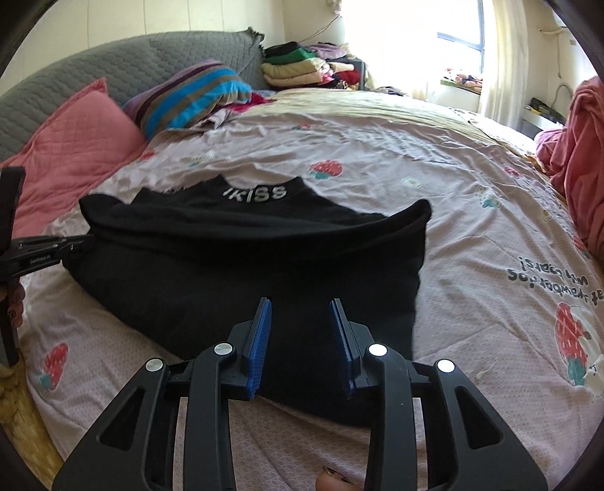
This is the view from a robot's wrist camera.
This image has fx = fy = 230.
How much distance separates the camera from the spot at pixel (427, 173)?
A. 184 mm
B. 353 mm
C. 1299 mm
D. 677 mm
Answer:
B
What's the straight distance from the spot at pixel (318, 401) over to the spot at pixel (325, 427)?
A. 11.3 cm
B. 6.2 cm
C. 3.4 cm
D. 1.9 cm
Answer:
D
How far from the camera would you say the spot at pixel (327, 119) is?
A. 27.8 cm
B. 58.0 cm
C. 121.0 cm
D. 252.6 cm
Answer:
B
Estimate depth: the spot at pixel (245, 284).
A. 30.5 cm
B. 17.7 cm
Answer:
B
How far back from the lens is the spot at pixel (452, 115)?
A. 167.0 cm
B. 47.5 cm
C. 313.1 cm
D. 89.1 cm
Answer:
D
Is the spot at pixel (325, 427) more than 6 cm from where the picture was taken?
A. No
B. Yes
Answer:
B
